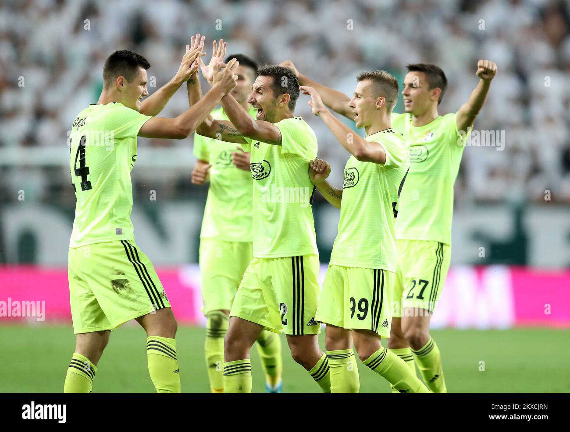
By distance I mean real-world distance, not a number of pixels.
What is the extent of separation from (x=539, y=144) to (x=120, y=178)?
17.1m

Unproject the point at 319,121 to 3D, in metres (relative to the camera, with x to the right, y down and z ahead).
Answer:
(0.59, -1.60, 25.34)

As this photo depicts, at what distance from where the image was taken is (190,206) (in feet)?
70.9

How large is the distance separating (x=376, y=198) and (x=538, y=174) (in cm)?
1569

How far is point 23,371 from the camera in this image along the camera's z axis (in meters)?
14.3

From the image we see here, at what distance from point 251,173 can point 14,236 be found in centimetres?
970

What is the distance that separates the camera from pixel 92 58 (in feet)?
91.8

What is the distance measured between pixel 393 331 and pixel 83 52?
1702cm

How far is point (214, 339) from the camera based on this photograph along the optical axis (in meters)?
12.7

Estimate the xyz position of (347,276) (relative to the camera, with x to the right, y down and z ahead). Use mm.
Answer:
(419, 406, 10039)

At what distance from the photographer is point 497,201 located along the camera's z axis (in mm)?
21766

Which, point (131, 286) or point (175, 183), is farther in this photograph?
point (175, 183)

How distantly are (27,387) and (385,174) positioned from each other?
418cm

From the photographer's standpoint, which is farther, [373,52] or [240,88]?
[373,52]

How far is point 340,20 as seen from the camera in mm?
29125

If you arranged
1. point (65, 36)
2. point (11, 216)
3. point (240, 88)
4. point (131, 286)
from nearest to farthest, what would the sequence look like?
point (131, 286) < point (240, 88) < point (11, 216) < point (65, 36)

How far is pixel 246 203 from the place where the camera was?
13.4 metres

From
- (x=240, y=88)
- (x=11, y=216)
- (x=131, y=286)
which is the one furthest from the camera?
(x=11, y=216)

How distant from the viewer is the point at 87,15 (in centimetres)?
2872

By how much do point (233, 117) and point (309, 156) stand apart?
36.7 inches

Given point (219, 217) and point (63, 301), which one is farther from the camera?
point (63, 301)

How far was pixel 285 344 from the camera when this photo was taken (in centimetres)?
1911

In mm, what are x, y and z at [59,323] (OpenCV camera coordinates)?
(-3182, 1525, 21312)
